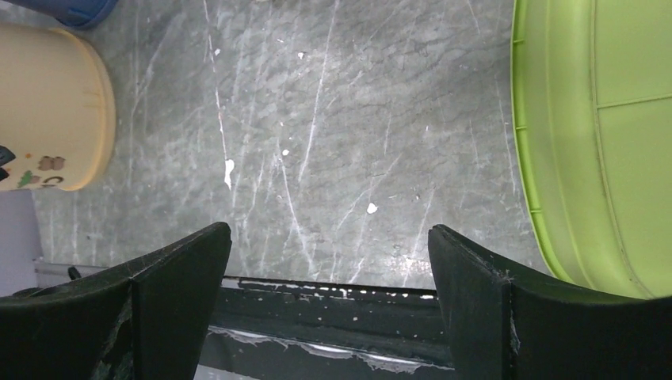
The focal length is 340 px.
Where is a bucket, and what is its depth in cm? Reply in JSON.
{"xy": [57, 99], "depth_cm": 43.2}
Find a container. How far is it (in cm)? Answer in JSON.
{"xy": [591, 51], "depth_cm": 15.8}
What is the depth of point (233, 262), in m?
0.401
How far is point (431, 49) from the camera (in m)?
0.271
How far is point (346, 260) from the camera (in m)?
0.329
